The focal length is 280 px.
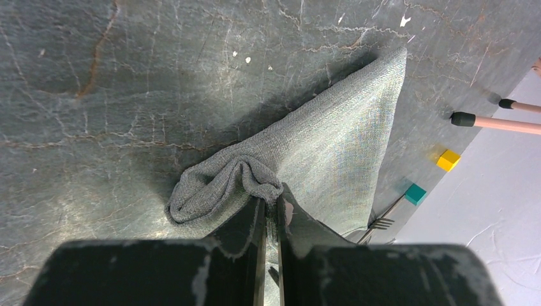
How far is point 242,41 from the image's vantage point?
0.109 metres

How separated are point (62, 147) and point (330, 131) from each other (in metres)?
0.129

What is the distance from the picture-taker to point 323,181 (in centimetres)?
21.8

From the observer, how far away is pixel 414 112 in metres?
0.280

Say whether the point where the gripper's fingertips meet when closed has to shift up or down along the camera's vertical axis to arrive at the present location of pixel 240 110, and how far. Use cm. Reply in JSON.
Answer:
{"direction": "up", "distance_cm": 3.9}

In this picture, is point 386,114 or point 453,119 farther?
point 453,119

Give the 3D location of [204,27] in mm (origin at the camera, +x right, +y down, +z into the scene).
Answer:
(-25, -45, 96)

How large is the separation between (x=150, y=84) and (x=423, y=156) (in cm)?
41.8

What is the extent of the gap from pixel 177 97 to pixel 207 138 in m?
0.027

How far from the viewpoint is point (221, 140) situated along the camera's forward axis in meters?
0.133

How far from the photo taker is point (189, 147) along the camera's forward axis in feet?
0.405

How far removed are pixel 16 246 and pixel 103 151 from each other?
0.153ft

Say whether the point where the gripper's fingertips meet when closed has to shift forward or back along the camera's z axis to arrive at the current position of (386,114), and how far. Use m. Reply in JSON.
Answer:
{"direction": "forward", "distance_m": 0.043}

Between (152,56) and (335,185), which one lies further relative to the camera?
(335,185)

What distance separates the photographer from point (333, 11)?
0.430 feet

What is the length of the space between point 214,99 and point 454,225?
30.02 inches

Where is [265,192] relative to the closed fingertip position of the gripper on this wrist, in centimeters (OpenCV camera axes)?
(-0.2, -0.1, -2.4)

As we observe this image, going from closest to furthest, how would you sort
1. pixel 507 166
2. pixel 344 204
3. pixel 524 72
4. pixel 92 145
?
pixel 92 145 → pixel 344 204 → pixel 524 72 → pixel 507 166

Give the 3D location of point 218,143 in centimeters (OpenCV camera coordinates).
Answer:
(-2.7, -0.5, 13.3)

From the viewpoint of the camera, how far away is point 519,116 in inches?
23.89

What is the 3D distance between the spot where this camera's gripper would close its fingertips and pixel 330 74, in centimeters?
7.3

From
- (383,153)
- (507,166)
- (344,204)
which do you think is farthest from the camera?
(507,166)

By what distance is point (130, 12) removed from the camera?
0.080 metres

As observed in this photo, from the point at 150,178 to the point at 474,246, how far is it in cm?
78.3

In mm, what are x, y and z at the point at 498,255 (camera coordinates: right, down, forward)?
(513, 234, 625)

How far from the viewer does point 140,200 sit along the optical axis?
12.3cm
